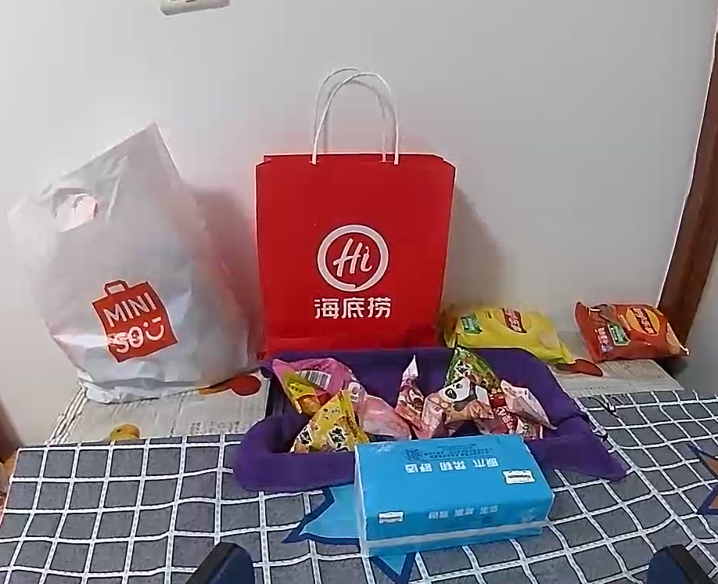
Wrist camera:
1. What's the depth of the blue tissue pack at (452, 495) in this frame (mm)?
Roughly 335 millimeters.
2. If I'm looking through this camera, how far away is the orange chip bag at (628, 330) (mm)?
That's 681 millimeters.
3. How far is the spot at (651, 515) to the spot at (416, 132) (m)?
My estimate is 0.538 meters.
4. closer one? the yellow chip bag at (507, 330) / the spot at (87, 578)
The spot at (87, 578) is in front.
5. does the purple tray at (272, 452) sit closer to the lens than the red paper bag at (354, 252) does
yes
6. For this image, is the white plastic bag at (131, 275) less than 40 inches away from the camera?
yes
